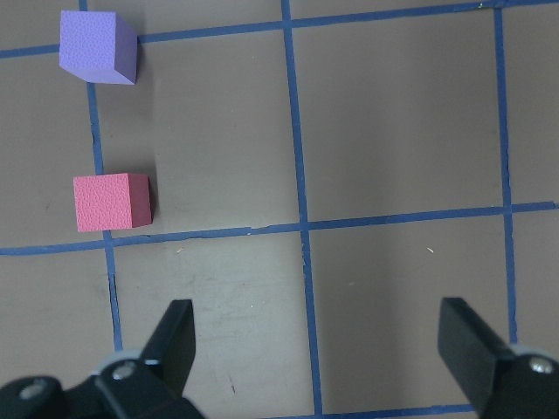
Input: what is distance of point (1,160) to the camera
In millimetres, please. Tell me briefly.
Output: Point (1,160) lies at roughly 495 millimetres from the camera.
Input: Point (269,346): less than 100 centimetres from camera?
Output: Yes
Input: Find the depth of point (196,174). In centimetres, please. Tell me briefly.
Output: In this image, the depth of point (196,174) is roughly 48.9 centimetres.
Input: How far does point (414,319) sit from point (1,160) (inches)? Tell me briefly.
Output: The actual distance between point (1,160) and point (414,319) is close to 21.1 inches.
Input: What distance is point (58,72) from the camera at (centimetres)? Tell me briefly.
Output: From where the picture was taken, point (58,72) is about 48.7 centimetres away.
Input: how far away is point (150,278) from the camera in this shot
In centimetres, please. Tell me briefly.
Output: Point (150,278) lies at roughly 49.8 centimetres from the camera.
